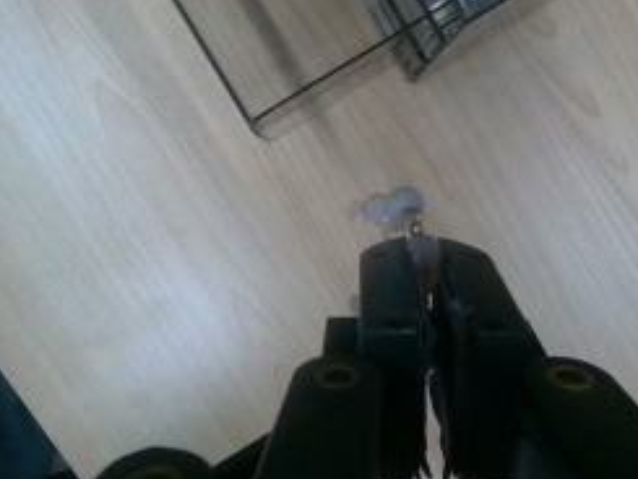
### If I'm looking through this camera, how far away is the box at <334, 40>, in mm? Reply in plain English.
Looks like 299 mm.

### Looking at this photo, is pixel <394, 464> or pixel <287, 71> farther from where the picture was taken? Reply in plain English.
My answer is pixel <287, 71>.

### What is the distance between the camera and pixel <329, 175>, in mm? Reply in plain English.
Close to 306 mm.

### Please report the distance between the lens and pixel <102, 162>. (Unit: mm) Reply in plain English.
It's 304 mm away.

